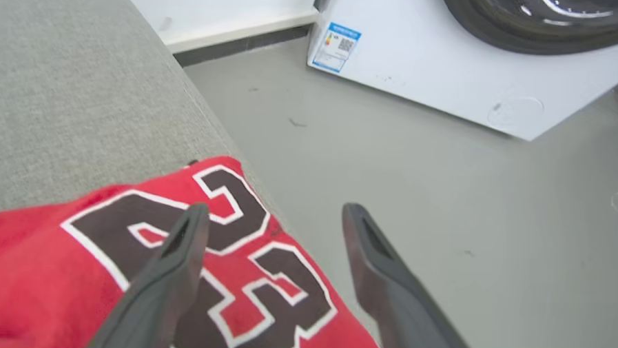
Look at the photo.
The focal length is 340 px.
Which one is more in the foreground, pixel 407,85 or the garment near 3,335? Reply in plain English. -> The garment near 3,335, I think.
In this image, is pixel 568,323 over 500mm away from the camera? -> yes
I'm trying to tell which is farther from the camera, pixel 249,247 or the washing machine near 416,53. Reply in plain English. -> The washing machine near 416,53 is deeper.
Where along the depth axis is the grey floor near 485,225, counting from the camera? Reply in plain English. -> Looks like 697mm.
What depth does the camera see pixel 491,22 at? Reply in plain English. -> Pixel 491,22 sits about 624mm away.
Judging from the image, how far is the garment near 3,335 from the grey floor near 485,225? Reply in plain English. -> 753mm or so.
Less than 370mm from the camera: is that where pixel 257,98 is? -> no
